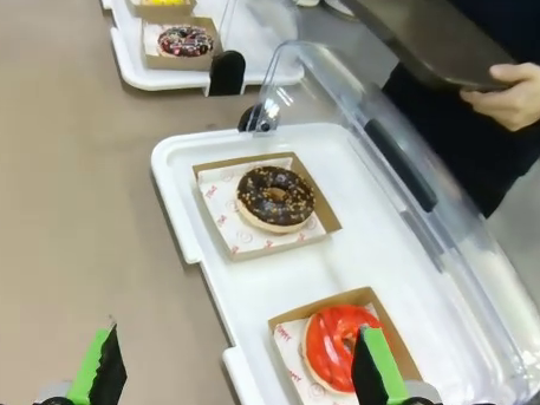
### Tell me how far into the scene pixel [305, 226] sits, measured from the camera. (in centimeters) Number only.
51.5

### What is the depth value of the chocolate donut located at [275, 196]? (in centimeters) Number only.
50.7

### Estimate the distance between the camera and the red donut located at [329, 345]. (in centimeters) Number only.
39.5

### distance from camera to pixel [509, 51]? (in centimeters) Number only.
56.8

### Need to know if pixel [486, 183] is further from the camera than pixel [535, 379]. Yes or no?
yes

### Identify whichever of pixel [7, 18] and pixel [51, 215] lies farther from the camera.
pixel [7, 18]

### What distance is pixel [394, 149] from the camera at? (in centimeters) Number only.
33.8

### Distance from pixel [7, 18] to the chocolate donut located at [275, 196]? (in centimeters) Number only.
64.8

